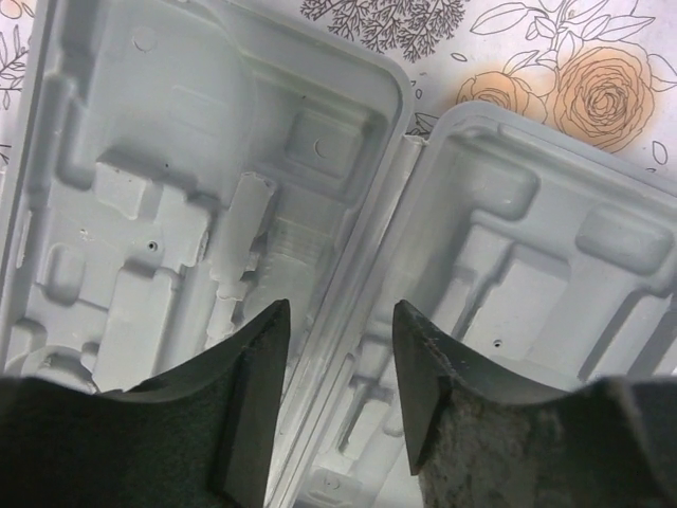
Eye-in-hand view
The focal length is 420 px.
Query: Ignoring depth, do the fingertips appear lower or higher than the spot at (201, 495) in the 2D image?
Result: Higher.
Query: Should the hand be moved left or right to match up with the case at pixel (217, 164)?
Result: Left.
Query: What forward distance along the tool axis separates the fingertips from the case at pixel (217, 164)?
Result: 44 mm.
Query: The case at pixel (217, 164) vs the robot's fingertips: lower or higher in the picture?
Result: Higher.
